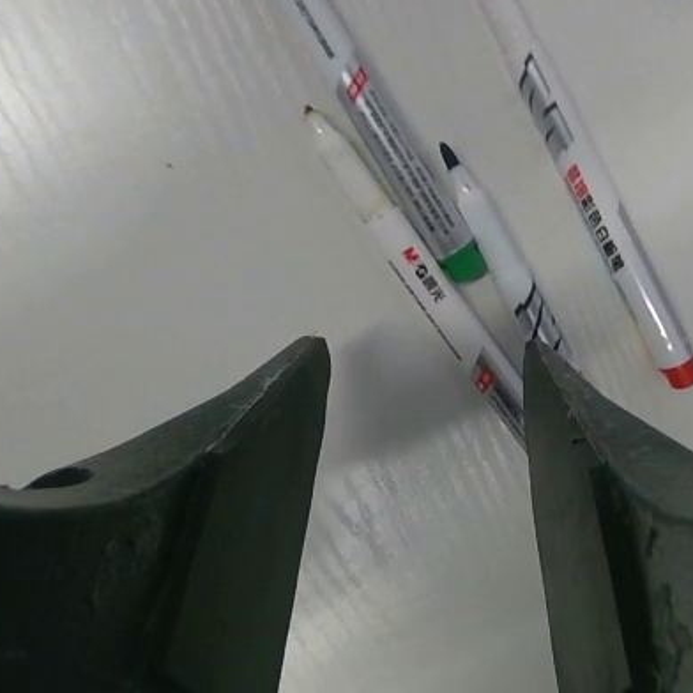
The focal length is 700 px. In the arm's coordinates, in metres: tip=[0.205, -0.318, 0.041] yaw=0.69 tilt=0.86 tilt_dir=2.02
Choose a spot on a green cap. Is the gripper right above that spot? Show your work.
Green cap: pixel (464, 264)
Spot straight below the gripper: (430, 342)
Error right in the image ≈ 0.007 m
Error up in the image ≈ 0.020 m
Image right, in the arm's axes = (cos(yaw), sin(yaw)) = (cos(0.69), sin(0.69)) = (0.771, 0.637)
Image up, in the arm's axes = (-sin(yaw), cos(yaw)) = (-0.637, 0.771)
Move = error right * image right + error up * image up = 0.007 * (0.771, 0.637) + 0.020 * (-0.637, 0.771) = (-0.007, 0.020) m
Target = tip + move = (0.205, -0.318) + (-0.007, 0.020) = (0.198, -0.298) m
Distance to move = sqrt((-0.007)^2 + 0.020^2) = 0.021 m
Lined up (within 0.02 m)? 0.021 >= 0.02, so no
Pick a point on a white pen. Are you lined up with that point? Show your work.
White pen: pixel (554, 114)
Spot straight below the gripper: (430, 342)
Error right in the image ≈ 0.029 m
Error up in the image ≈ 0.058 m
Image right, in the arm's axes = (cos(yaw), sin(yaw)) = (cos(0.69), sin(0.69)) = (0.771, 0.637)
Image up, in the arm's axes = (-sin(yaw), cos(yaw)) = (-0.637, 0.771)
Move = error right * image right + error up * image up = 0.029 * (0.771, 0.637) + 0.058 * (-0.637, 0.771) = (-0.015, 0.063) m
Target = tip + move = (0.205, -0.318) + (-0.015, 0.063) = (0.190, -0.255) m
Distance to move = sqrt((-0.015)^2 + 0.063^2) = 0.065 m
Lined up (within 0.02 m)? 0.065 >= 0.02, so no
